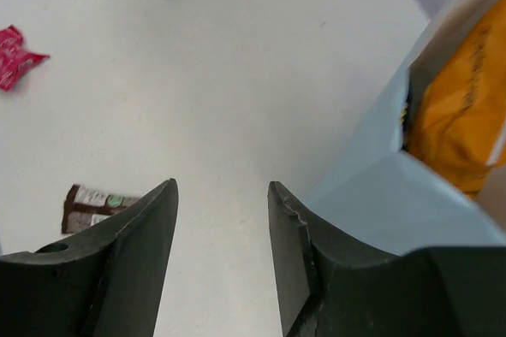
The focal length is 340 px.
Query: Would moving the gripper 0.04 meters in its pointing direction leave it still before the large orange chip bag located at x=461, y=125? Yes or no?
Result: Yes.
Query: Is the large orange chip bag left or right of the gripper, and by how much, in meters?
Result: right by 0.167
